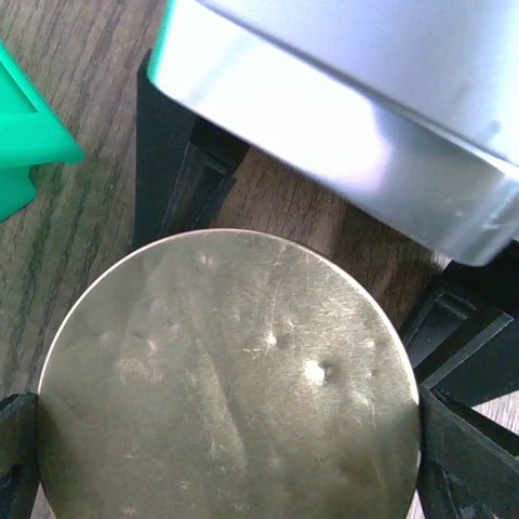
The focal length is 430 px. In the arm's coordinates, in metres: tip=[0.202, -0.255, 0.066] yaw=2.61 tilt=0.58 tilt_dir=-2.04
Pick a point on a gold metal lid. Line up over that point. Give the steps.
Gold metal lid: pixel (226, 378)
Where the gripper would land: (225, 417)
Error right in the picture ≈ 0.001 m
Error up in the picture ≈ 0.010 m
Picture right, in the arm's axes = (cos(yaw), sin(yaw)) = (cos(2.61), sin(2.61)) = (-0.862, 0.507)
Picture up, in the arm's axes = (-sin(yaw), cos(yaw)) = (-0.507, -0.862)
Move = error right × picture right + error up × picture up = 0.001 × (-0.862, 0.507) + 0.010 × (-0.507, -0.862) = (-0.006, -0.008) m
Target = tip + move = (0.202, -0.255) + (-0.006, -0.008) = (0.196, -0.263) m
Distance to move = √((-0.006)² + (-0.008)²) = 0.010 m
Lined up already (within 0.02 m)? 0.010 < 0.02, so yes
